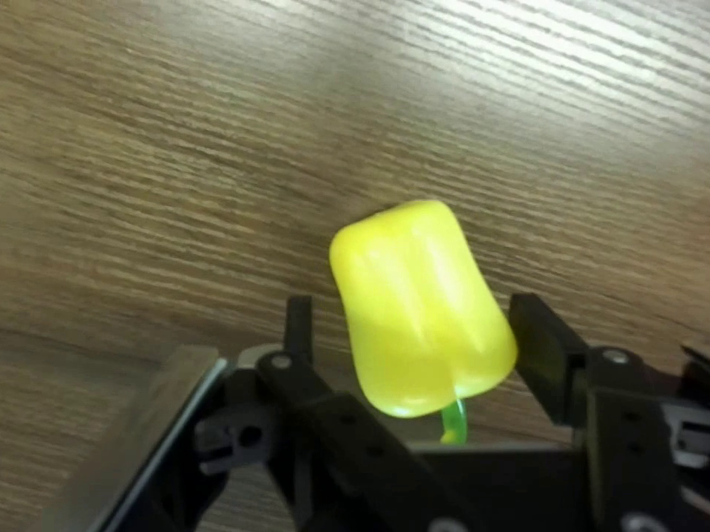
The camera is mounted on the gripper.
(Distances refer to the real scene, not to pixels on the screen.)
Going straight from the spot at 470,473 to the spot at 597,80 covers 5.5 in.
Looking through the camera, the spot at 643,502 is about 2.9 in away.
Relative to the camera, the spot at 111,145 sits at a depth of 6.5 in.
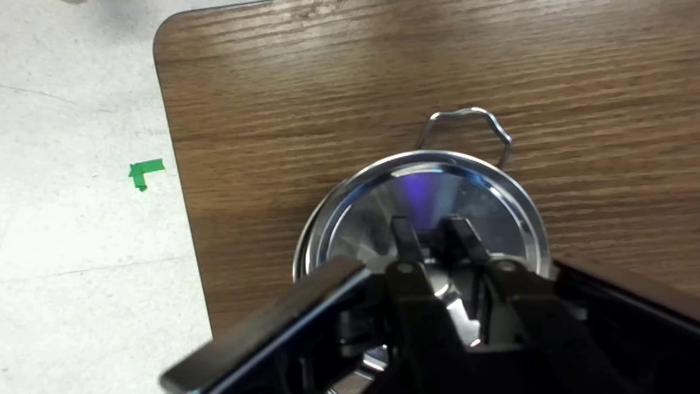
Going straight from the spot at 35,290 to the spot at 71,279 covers 3.8 in.
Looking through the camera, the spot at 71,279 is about 41.2 in away.
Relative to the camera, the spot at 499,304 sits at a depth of 4.4 in.
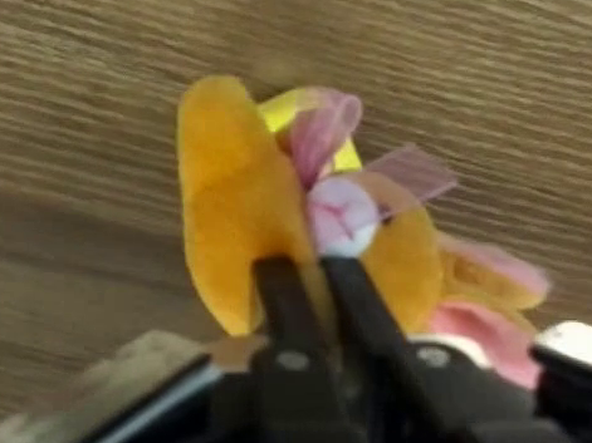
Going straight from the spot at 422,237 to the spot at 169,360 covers 3.1 in.
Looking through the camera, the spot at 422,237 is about 7.4 in away.
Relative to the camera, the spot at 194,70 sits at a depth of 10.4 in.
